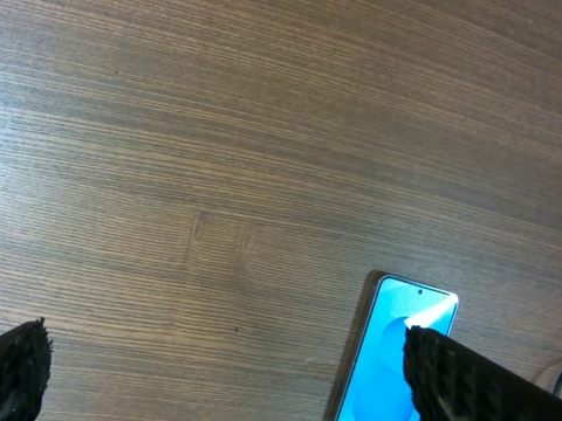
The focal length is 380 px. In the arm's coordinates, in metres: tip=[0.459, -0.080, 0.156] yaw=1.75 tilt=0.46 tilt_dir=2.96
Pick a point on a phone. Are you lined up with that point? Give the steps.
Phone: at (409, 303)
Going straight down, the gripper lands at: (188, 254)
Error right in the picture ~ 0.167 m
Error up in the picture ~ -0.038 m
Picture right, in the arm's axes = (cos(yaw), sin(yaw)) = (cos(1.75), sin(1.75)) = (-0.178, 0.984)
Picture up, in the arm's axes = (-sin(yaw), cos(yaw)) = (-0.984, -0.178)
Move = error right * picture right + error up * picture up = 0.167 * (-0.178, 0.984) + (-0.038) * (-0.984, -0.178) = (0.008, 0.171) m
Target = tip + move = (0.459, -0.080) + (0.008, 0.171) = (0.467, 0.091) m
Length of the move = sqrt(0.008**2 + 0.171**2) = 0.171 m
Lined up (within 0.02 m)? 0.171 >= 0.02, so no
